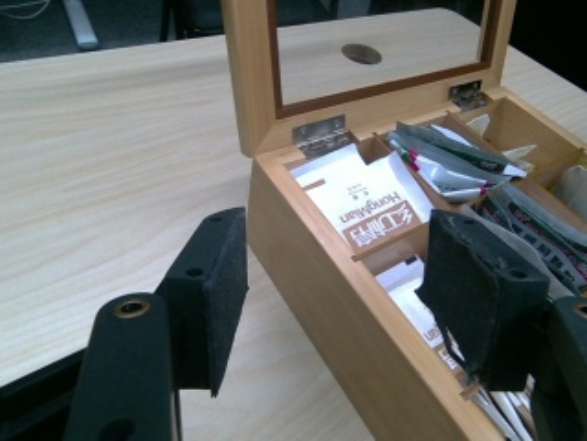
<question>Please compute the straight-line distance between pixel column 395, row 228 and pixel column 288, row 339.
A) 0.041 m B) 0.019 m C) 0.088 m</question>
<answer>C</answer>
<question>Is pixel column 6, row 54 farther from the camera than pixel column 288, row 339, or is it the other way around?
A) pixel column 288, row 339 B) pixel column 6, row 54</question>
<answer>B</answer>
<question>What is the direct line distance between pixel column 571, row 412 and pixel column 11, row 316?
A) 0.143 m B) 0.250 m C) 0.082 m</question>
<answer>B</answer>
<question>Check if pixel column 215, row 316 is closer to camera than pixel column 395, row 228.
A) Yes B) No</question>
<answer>A</answer>
